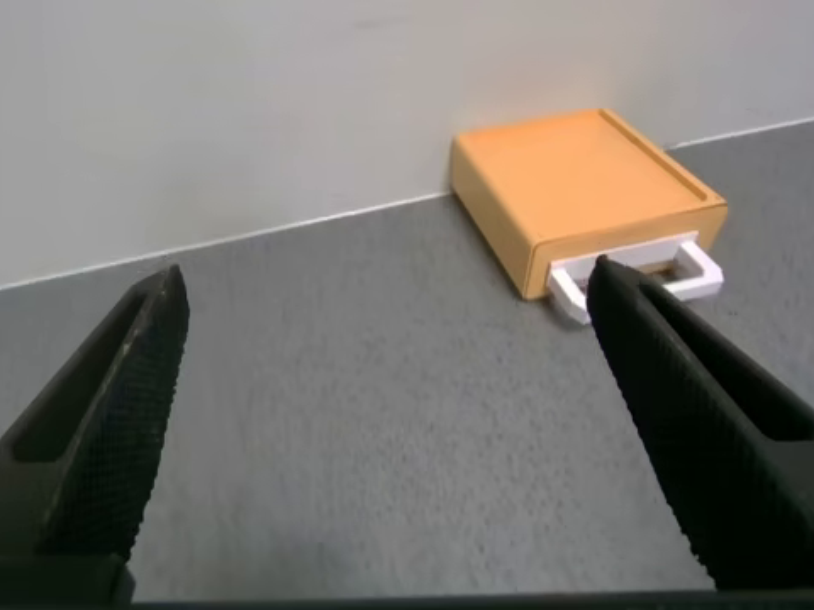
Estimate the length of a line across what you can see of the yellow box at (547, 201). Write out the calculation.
True size ~ 20.9 cm
Edges: (475, 222), (677, 164)
Apparent size = sqrt((677 - 475)**2 + (222 - 164)**2) = 210 px
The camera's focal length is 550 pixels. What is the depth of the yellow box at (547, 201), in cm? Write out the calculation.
Depth = focal length * true size / apparent size = 550 * 20.9 / 210 = 54.7 cm
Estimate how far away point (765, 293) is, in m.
0.52
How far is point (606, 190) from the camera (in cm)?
54.4
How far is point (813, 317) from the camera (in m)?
0.50
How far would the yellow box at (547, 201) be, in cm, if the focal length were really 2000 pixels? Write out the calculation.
Depth = focal length * true size / apparent size = 2000 * 20.9 / 210 = 199.0 cm
